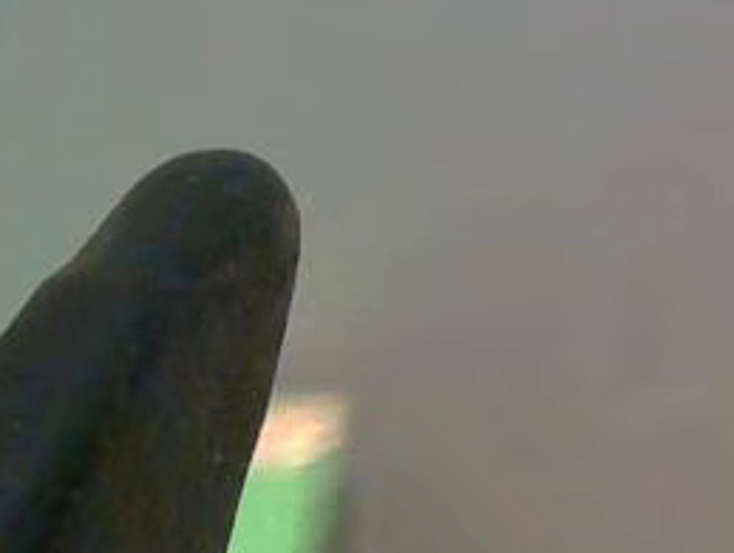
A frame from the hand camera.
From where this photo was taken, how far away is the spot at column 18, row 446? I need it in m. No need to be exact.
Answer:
0.07 m.
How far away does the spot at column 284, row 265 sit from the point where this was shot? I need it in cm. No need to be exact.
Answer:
10 cm.
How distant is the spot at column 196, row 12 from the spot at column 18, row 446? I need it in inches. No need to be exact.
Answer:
12 in.
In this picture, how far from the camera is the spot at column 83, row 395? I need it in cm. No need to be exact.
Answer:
7 cm.
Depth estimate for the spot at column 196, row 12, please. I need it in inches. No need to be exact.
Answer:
14 in.
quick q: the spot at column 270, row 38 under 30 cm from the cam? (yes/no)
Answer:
No.
